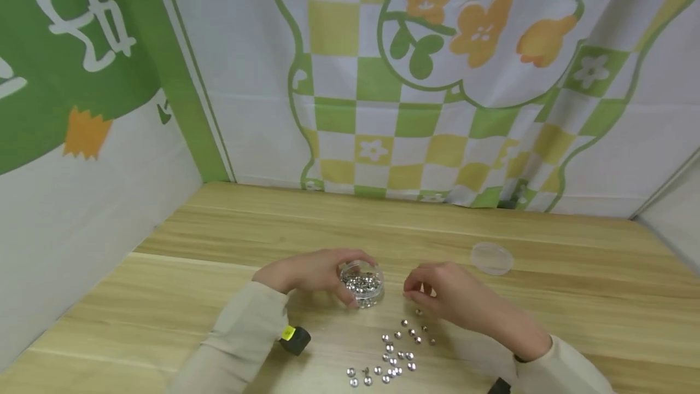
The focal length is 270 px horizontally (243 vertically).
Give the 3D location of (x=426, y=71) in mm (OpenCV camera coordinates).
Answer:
(104, -213, 414)

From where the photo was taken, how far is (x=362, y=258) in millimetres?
414

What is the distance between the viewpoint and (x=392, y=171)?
56.5 centimetres

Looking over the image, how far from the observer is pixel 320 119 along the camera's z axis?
484 millimetres

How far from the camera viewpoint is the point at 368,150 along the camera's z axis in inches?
20.43

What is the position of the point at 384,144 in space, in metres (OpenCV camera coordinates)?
(0.049, -0.109, 0.508)

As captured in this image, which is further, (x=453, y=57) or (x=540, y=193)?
(x=540, y=193)

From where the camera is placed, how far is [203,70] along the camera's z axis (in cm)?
62.8

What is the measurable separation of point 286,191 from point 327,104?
25.9cm

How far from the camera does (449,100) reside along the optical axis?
0.449 metres

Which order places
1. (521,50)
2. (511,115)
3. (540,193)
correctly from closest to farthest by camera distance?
(521,50)
(511,115)
(540,193)

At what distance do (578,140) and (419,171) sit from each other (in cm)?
28.3

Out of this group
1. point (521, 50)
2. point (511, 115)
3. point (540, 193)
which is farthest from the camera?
point (540, 193)

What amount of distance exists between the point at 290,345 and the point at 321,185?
37.5 cm

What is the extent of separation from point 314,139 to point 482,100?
0.998ft

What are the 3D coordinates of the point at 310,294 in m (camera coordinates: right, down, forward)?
(-0.076, 0.171, 0.421)

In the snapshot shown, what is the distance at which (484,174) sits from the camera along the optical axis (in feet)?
1.800

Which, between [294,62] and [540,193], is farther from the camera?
[540,193]

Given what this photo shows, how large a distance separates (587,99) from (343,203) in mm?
480

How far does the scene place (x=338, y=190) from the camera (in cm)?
61.9

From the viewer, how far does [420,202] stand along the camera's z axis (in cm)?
61.6

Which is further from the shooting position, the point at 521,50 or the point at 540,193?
the point at 540,193

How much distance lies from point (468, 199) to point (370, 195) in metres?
0.218
